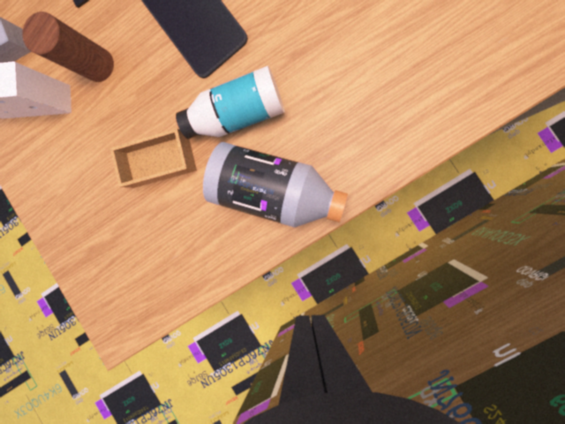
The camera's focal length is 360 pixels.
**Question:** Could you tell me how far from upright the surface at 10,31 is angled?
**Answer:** 0 deg

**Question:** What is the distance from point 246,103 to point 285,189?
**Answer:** 9.6 cm

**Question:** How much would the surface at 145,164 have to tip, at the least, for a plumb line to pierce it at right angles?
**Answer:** 0 deg

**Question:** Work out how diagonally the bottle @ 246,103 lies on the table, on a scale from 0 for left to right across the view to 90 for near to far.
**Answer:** 18 deg

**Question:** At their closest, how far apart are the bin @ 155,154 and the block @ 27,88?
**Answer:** 8.5 cm

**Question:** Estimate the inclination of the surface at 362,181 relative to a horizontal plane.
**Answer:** 0 deg

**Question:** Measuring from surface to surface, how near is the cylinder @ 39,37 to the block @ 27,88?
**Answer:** 2.4 cm

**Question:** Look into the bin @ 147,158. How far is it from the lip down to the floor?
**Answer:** 2.5 cm

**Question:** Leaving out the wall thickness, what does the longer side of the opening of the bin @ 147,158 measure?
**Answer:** 7.5 cm

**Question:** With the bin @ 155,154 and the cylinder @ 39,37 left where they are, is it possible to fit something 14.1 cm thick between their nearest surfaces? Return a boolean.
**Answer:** False

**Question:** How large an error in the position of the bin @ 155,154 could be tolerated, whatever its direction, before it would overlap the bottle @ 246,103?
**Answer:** 0.6 cm

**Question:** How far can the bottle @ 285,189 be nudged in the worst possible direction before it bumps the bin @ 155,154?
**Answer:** 3.5 cm

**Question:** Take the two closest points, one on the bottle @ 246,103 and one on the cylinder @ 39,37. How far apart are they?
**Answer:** 11.0 cm

